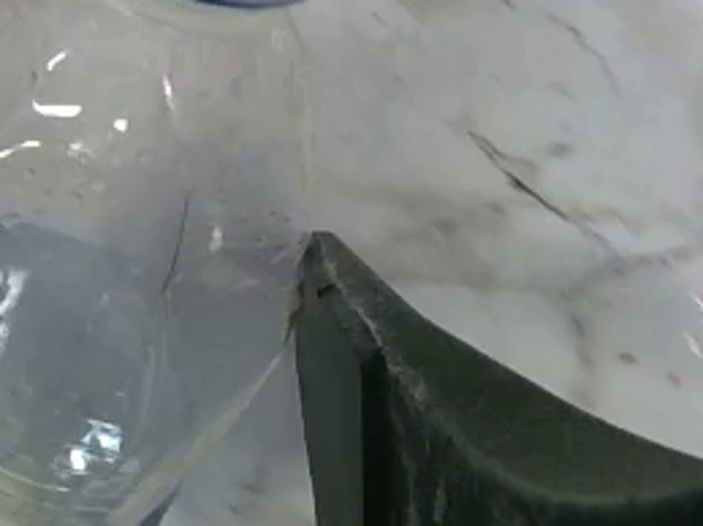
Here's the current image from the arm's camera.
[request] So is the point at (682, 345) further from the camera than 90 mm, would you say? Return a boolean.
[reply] true
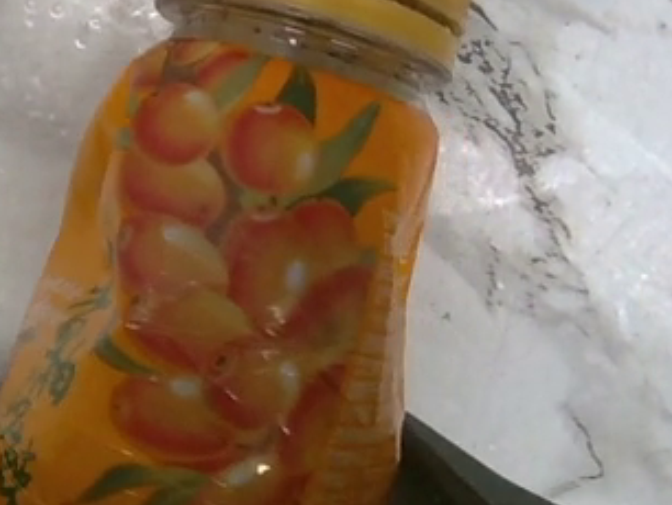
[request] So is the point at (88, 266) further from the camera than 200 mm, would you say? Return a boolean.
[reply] false
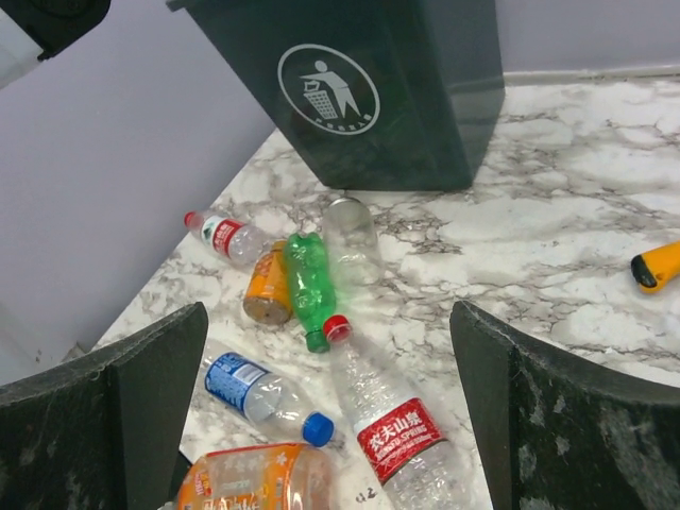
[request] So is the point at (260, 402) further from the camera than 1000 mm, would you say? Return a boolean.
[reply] false
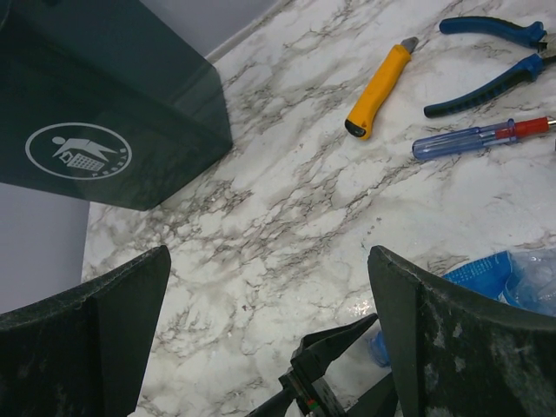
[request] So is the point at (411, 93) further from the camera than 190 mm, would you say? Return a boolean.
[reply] true
